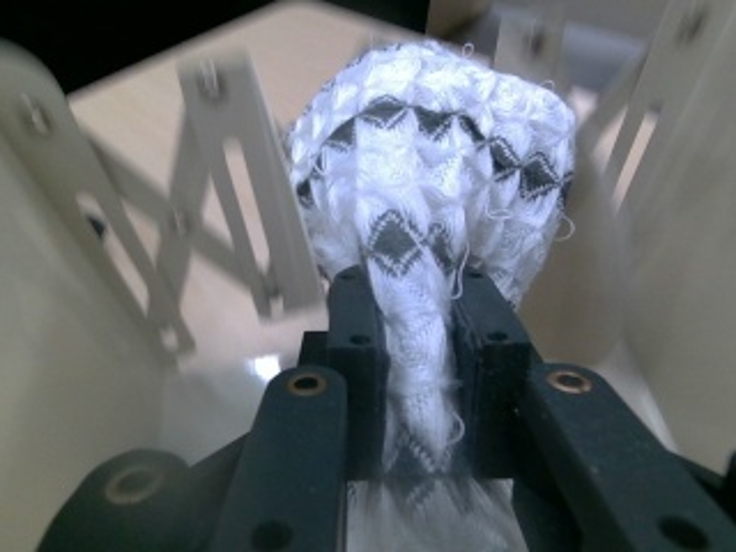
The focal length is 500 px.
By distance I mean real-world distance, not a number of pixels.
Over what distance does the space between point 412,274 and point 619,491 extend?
50 mm

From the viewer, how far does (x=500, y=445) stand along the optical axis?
0.260ft

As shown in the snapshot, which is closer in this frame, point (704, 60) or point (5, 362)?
point (5, 362)

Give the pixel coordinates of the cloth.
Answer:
(438, 148)

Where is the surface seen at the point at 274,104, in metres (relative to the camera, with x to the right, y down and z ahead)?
(-0.088, -0.161, 0.468)

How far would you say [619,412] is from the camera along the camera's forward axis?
0.06 metres

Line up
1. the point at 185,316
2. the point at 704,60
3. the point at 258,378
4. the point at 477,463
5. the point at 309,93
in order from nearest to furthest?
the point at 477,463
the point at 704,60
the point at 258,378
the point at 185,316
the point at 309,93

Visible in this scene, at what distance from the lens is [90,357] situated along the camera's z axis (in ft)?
0.65

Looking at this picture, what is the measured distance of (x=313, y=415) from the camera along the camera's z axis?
6.3 centimetres

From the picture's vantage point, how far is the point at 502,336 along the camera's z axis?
7.8 centimetres

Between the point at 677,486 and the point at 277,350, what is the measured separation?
0.823ft

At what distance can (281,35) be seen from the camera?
0.57 metres

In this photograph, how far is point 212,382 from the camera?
0.27 m

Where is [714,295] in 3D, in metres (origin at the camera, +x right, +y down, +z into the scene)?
(0.139, 0.008, 0.201)

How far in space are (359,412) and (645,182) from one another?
0.20 m

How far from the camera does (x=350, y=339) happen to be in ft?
0.26

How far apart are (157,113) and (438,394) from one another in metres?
0.47

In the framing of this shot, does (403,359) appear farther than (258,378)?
No
